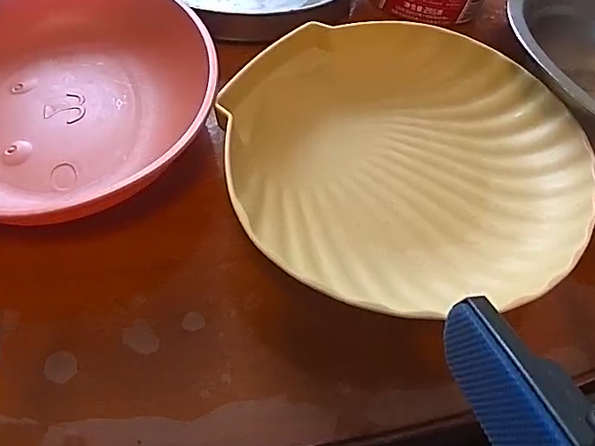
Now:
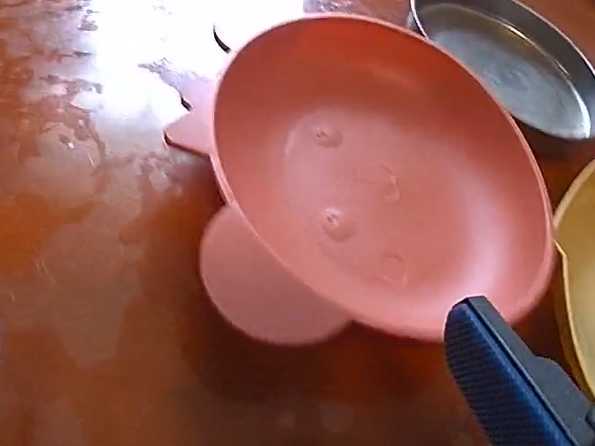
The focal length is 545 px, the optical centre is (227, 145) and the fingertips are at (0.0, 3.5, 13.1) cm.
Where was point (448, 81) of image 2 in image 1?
[121, 2]
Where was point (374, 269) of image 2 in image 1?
[47, 183]
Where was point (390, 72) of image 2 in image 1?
[67, 15]
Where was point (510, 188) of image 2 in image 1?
[184, 71]
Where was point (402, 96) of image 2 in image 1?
[84, 30]
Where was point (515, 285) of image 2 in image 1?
[158, 152]
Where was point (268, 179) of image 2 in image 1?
out of view
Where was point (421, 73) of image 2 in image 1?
[95, 5]
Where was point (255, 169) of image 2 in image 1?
out of view
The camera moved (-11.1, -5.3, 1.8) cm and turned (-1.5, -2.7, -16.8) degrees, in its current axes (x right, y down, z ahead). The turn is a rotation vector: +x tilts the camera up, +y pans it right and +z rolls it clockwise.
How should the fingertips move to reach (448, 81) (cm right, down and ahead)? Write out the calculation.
Match in image 1: (121, 2)
Lens distortion: large, but it mostly cancels out here
Corrected for the turn = (121, 2) rotated by (1.5, 2.7, 16.8) degrees = (194, -33)
Parallax in x = 194 - 448 = -254 px
Pixels from centre = 194 - 227 = -33 px
Depth = (focal length * move right - pixels from centre * move ahead) / parallax = (545 * (-11.1) - (-33) * 1.8) / (-254) = (-6049.5 - (-59.4)) / (-254) = -5990.1 / (-254) = 23.6 cm
Right of the camera: about 10.2 cm
Down from the camera: about -2.9 cm
From the fingertips = (right, down, depth) - fingertips = (10.2, -2.9, 23.6) - (0.0, 3.5, 13.1) = (10.2, -6.4, 10.5) cm
Between the fingers? no
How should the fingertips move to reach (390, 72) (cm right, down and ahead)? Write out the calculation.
Match in image 1: (67, 15)
Lens distortion: small
Corrected for the turn = (67, 15) rotated by (1.5, 2.7, 16.8) degrees = (139, -35)
Parallax in x = 139 - 390 = -251 px
Pixels from centre = 139 - 227 = -88 px
Depth = (focal length * move right - pixels from centre * move ahead) / parallax = (545 * (-11.1) - (-88) * 1.8) / (-251) = (-6049.5 - (-158.4)) / (-251) = -5891.1 / (-251) = 23.5 cm
Right of the camera: about 7.3 cm
Down from the camera: about -3.3 cm
From the fingertips = (right, down, depth) - fingertips = (7.3, -3.3, 23.5) - (0.0, 3.5, 13.1) = (7.3, -6.8, 10.4) cm
Between the fingers? no
